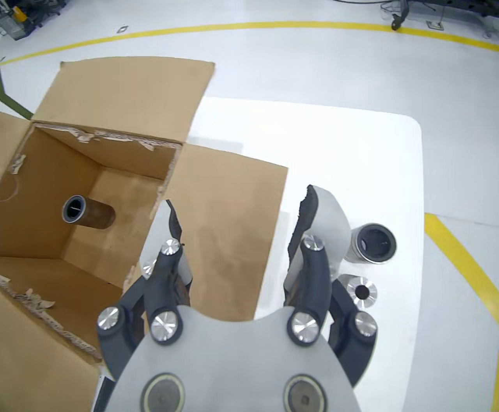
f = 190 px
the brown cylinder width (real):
4.9 centimeters
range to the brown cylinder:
32.0 centimeters
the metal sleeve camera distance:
26.5 centimeters
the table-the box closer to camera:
The box
